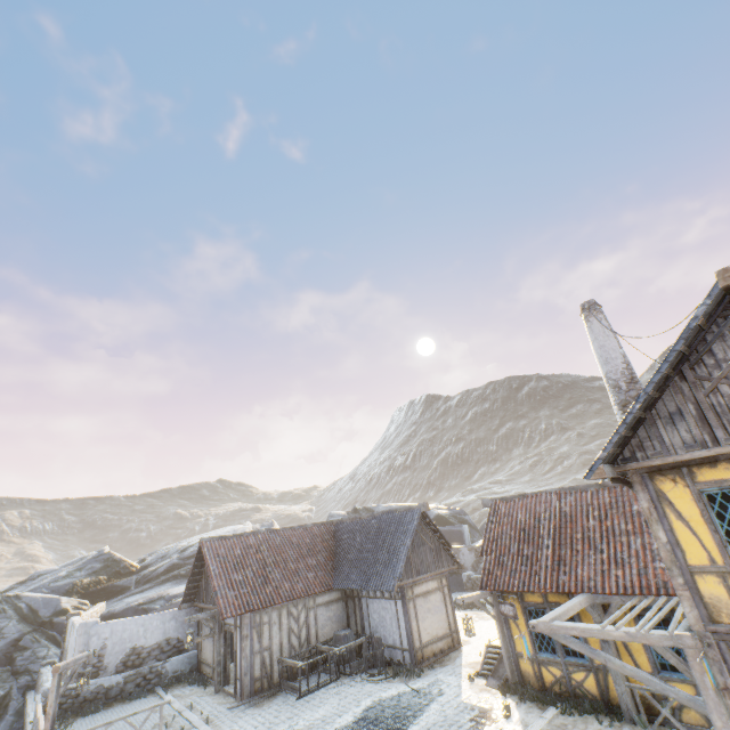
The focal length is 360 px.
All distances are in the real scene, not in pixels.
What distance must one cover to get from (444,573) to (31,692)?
22246 mm

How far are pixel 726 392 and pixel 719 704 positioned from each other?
5.55 metres

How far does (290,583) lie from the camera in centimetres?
1717

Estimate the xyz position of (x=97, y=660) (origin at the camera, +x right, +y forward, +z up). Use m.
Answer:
(-12.21, 16.66, -13.51)

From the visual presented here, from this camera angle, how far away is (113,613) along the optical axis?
24.8 metres

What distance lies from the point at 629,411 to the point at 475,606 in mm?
20428

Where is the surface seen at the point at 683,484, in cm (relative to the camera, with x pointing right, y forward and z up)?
(637, 729, -238)

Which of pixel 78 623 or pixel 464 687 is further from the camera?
pixel 78 623

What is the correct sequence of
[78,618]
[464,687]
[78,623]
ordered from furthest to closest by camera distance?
[78,618], [78,623], [464,687]

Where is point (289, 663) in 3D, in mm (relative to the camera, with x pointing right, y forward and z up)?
(-3007, 14469, -11824)

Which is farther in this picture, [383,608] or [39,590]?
[39,590]

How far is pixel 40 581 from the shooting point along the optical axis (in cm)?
2847

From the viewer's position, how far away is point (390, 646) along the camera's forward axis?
618 inches

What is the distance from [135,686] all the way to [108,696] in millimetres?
976

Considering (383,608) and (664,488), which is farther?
(383,608)

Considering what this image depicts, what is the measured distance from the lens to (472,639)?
56.1 feet

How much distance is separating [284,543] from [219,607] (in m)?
4.88

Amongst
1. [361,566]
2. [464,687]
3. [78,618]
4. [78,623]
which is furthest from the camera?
[78,618]

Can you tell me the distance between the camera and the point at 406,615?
50.3ft

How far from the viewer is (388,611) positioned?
16109 mm

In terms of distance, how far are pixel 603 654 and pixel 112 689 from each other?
20065mm

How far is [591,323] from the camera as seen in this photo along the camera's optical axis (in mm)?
13617

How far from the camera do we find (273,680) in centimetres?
1487
